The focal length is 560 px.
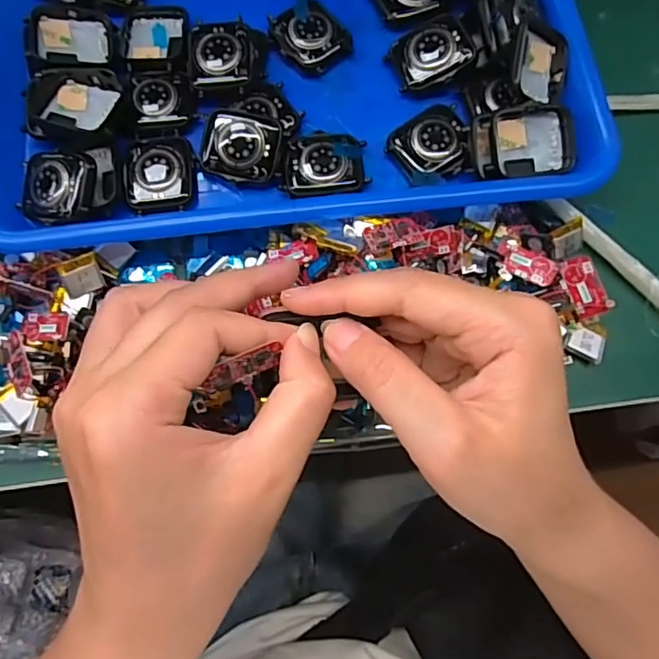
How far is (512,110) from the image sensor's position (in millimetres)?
282

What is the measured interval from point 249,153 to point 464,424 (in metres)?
0.18

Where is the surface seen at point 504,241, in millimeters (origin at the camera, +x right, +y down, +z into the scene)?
(89, -47, 293)

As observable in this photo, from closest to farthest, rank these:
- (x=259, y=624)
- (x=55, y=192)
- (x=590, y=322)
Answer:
(x=55, y=192), (x=590, y=322), (x=259, y=624)

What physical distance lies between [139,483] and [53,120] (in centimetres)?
20.5

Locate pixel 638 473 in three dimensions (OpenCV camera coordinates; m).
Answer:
(0.367, 0.168, 0.723)

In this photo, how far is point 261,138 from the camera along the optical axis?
0.28 m

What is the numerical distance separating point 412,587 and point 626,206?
25.3cm

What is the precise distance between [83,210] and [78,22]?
0.11m

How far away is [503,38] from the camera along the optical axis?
0.956 feet

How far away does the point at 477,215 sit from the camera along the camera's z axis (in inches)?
11.65

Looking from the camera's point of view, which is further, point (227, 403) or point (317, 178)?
point (317, 178)

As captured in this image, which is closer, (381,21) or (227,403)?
(227,403)

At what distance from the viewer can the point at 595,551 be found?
205 mm

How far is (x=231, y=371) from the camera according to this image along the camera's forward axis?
18.6cm

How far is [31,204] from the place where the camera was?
10.74 inches

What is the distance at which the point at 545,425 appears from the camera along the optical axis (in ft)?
0.62

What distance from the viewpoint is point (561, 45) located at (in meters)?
0.30

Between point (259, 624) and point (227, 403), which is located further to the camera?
point (259, 624)

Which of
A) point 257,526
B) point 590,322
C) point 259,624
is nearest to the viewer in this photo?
point 257,526

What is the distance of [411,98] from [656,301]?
169mm

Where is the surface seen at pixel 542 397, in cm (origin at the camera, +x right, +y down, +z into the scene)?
(6.7, 2.0, 18.6)

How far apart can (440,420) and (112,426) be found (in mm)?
96
